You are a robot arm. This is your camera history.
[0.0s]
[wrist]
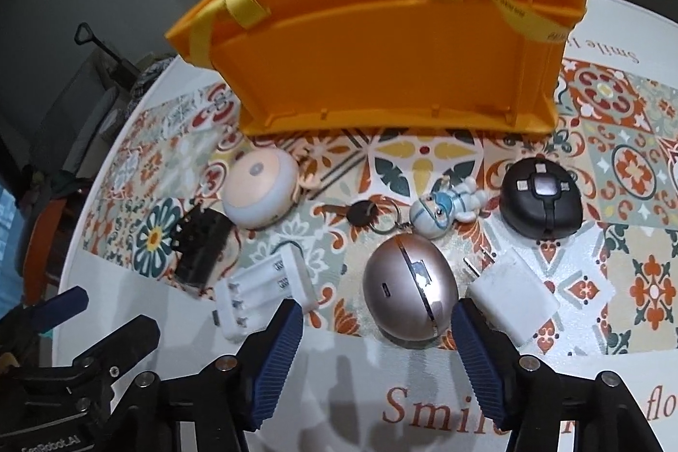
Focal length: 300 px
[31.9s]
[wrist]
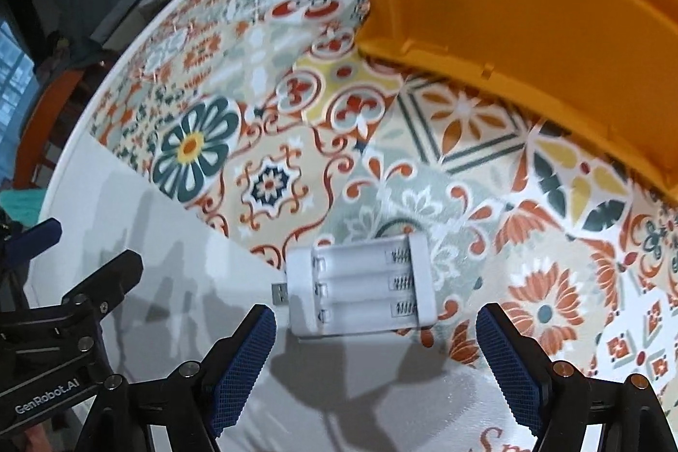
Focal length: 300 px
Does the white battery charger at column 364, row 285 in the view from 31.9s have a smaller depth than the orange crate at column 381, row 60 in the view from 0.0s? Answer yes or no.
Yes
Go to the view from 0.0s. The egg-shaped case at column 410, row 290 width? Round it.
5 cm
